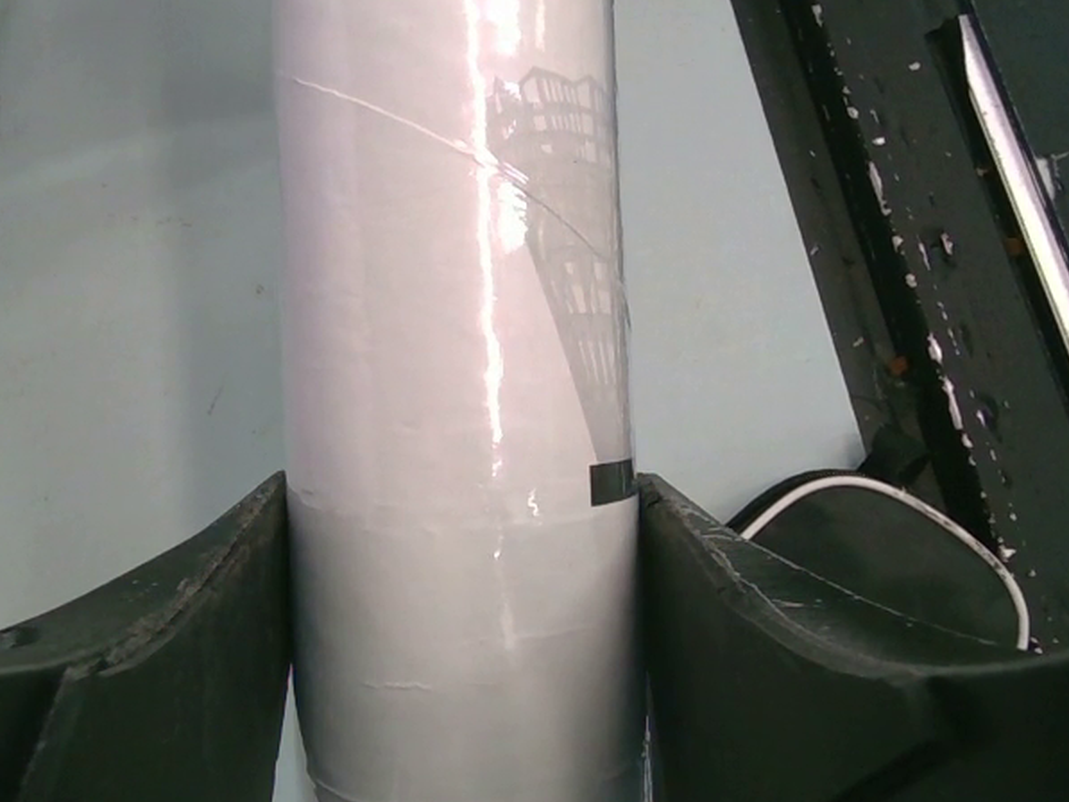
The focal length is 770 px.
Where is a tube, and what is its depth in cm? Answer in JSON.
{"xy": [452, 287], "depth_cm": 10.7}
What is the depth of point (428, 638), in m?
0.106
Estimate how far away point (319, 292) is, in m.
0.114
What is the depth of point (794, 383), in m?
0.318
